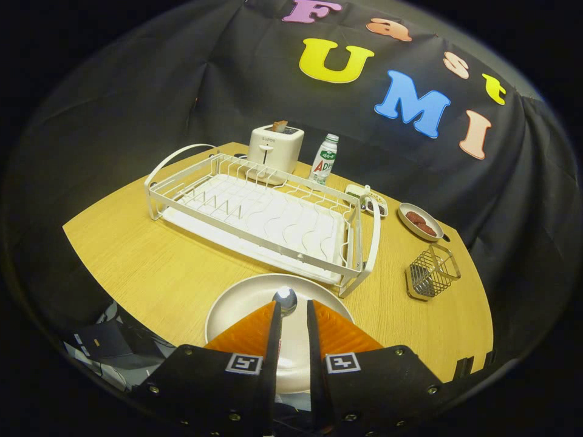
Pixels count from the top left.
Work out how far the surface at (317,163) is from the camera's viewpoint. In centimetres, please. 55.4 cm
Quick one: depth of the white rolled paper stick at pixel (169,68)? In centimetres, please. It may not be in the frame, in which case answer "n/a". n/a
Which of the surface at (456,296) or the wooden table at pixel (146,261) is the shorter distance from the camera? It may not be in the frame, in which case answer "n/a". the wooden table at pixel (146,261)
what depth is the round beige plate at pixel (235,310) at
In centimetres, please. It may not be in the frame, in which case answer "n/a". 22.4 cm
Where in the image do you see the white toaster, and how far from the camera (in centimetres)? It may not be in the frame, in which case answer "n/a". (274,147), 47.7 cm
